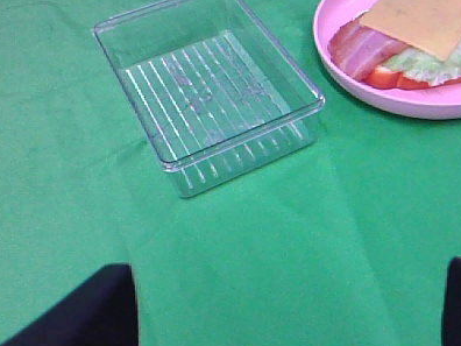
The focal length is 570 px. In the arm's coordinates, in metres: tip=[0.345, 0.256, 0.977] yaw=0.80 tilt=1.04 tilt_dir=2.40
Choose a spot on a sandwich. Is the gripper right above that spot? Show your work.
Sandwich: at (425, 36)
Going straight down, the gripper lands: below the picture
Error right in the picture: about 0.115 m
Error up in the picture: about 0.340 m
Picture right, in the arm's axes = (cos(yaw), sin(yaw)) = (cos(0.80), sin(0.80)) = (0.697, 0.717)
Picture up, in the arm's axes = (-sin(yaw), cos(yaw)) = (-0.717, 0.697)
Move = error right * picture right + error up * picture up = 0.115 * (0.697, 0.717) + 0.340 * (-0.717, 0.697) = (-0.164, 0.319) m
Target = tip + move = (0.345, 0.256) + (-0.164, 0.319) = (0.181, 0.575) m
Distance to move = sqrt((-0.164)^2 + 0.319^2) = 0.359 m
Lined up (within 0.02 m)? 0.359 >= 0.02, so no
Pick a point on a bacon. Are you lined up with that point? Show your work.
Bacon: at (357, 48)
Going straight down, the gripper lands: below the picture
Error right in the picture: about 0.056 m
Error up in the picture: about 0.333 m
Picture right, in the arm's axes = (cos(yaw), sin(yaw)) = (cos(0.80), sin(0.80)) = (0.697, 0.717)
Picture up, in the arm's axes = (-sin(yaw), cos(yaw)) = (-0.717, 0.697)
Move = error right * picture right + error up * picture up = 0.056 * (0.697, 0.717) + 0.333 * (-0.717, 0.697) = (-0.200, 0.272) m
Target = tip + move = (0.345, 0.256) + (-0.200, 0.272) = (0.145, 0.528) m
Distance to move = sqrt((-0.200)^2 + 0.272^2) = 0.338 m
Lined up (within 0.02 m)? 0.338 >= 0.02, so no
